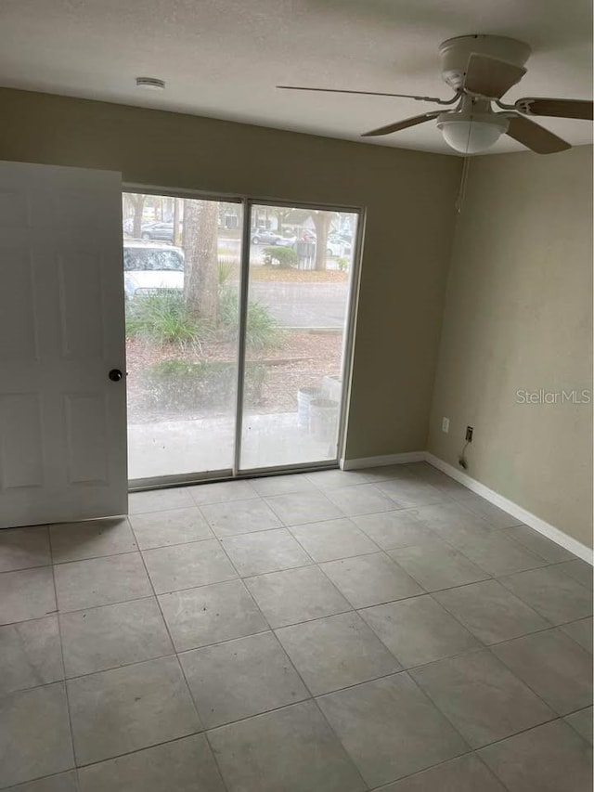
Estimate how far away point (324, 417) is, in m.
4.355
